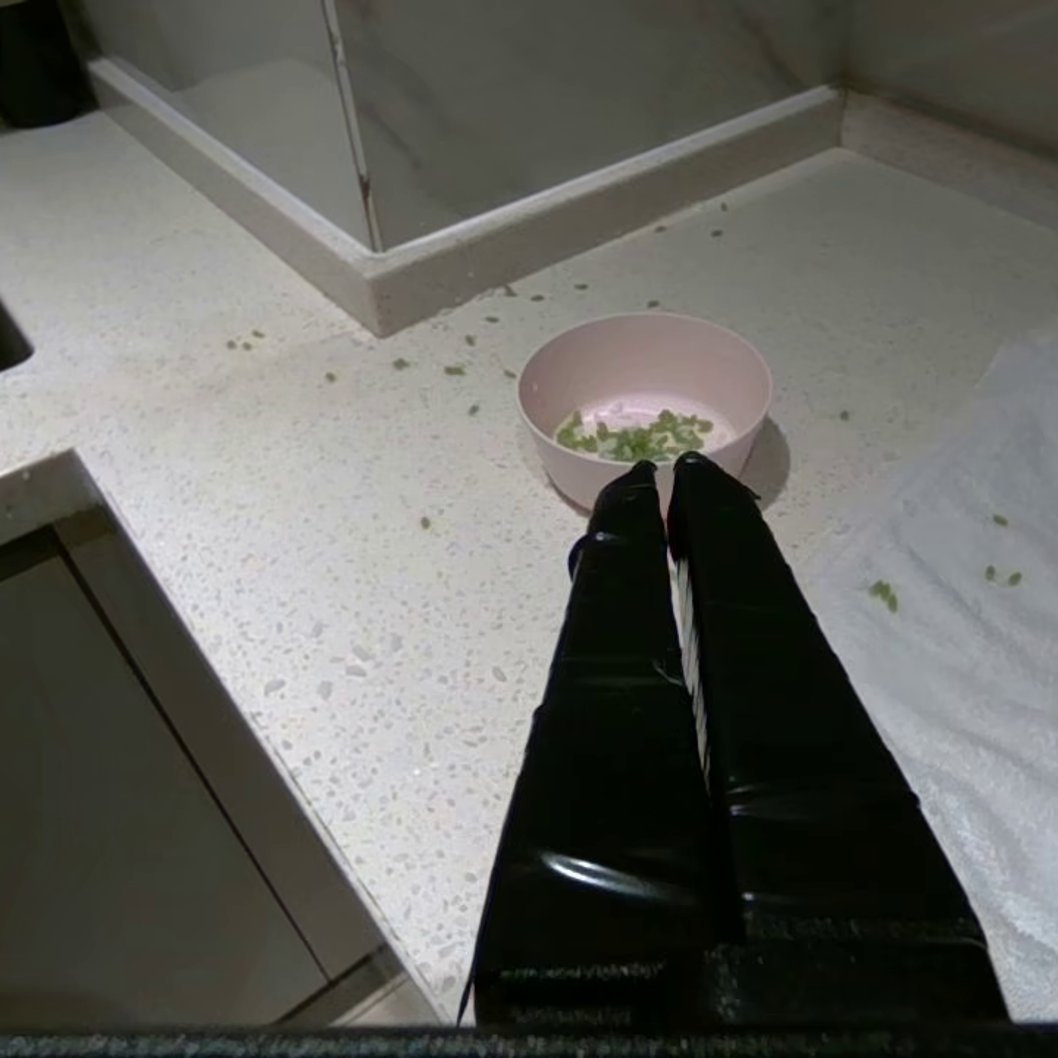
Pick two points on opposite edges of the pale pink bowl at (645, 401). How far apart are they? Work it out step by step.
Real span ≈ 12.0 cm
Endpoints: (529, 427), (770, 374)
Span in the image = √((770 - 529)² + (427 - 374)²) = 247 px
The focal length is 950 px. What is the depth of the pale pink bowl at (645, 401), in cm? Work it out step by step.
Distance = focal length × real span / span in the image = 950 × 12.0 / 247 = 46.2 cm
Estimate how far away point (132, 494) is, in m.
0.470
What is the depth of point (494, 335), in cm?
55.8
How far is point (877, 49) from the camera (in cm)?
69.6
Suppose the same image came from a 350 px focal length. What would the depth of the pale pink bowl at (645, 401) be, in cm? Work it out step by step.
Distance = focal length × real span / span in the image = 350 × 12.0 / 247 = 17.0 cm
